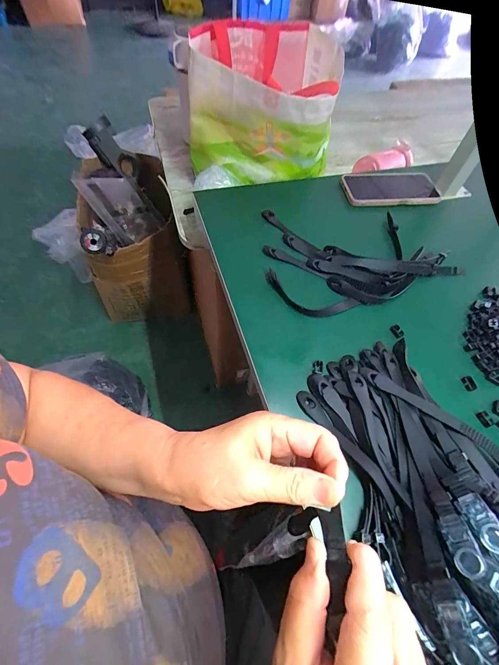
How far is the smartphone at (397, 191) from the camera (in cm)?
58.6
